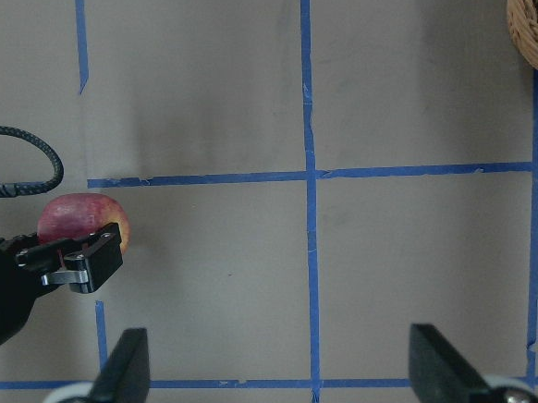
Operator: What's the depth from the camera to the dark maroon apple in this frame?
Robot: 38.5cm
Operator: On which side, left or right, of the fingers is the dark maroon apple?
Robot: left
